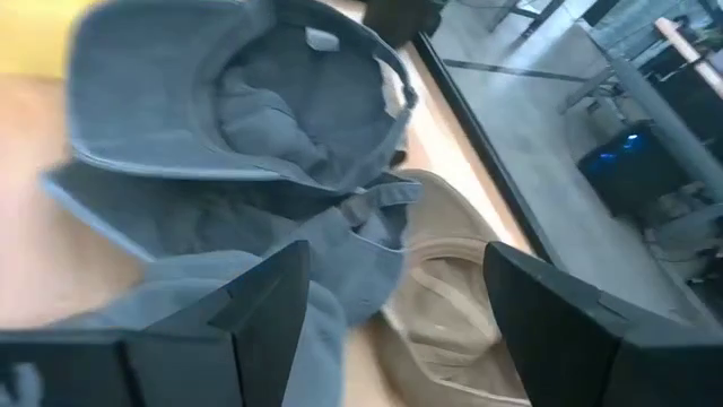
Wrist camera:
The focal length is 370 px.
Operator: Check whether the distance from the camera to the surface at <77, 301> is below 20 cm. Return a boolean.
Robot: false
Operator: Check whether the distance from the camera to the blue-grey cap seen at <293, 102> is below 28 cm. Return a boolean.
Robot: false
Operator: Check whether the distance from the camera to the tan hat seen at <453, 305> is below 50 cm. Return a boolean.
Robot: true
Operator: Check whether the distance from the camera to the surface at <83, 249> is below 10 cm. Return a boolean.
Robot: false
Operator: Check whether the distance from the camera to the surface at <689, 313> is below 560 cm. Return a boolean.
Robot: true
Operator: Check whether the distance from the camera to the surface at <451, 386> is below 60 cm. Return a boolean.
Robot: true
